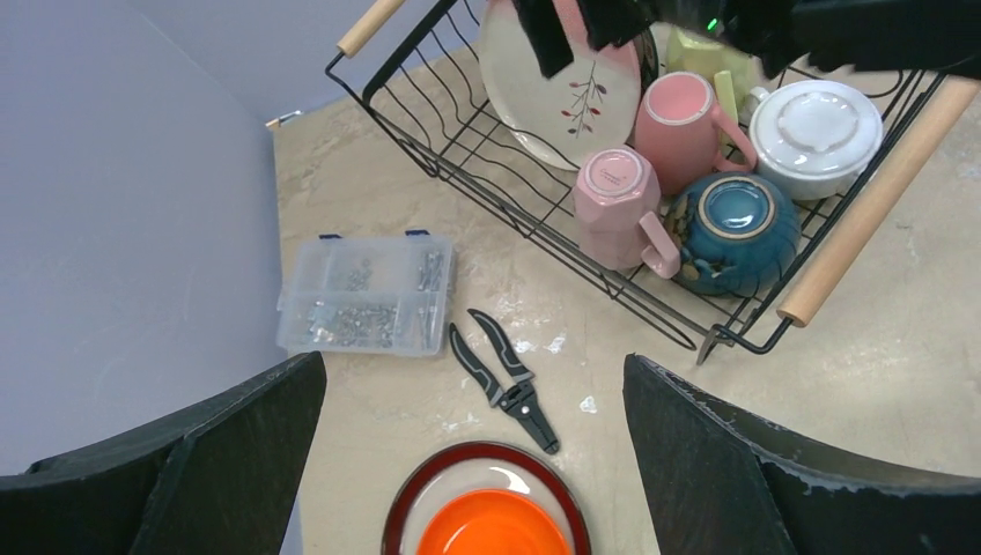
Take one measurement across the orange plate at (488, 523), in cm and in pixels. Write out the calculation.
True size: about 11.7 cm
Edges: (430, 522), (553, 522)
Size in pixels = 553 - 430 = 123 px
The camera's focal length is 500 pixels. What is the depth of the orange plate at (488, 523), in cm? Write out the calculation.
Depth = focal length * true size / size in pixels = 500 * 11.7 / 123 = 47.6 cm
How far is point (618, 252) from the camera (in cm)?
46.4
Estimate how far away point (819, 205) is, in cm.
48.0
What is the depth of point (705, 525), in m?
0.091
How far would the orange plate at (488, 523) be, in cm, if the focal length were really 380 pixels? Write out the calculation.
Depth = focal length * true size / size in pixels = 380 * 11.7 / 123 = 36.1 cm
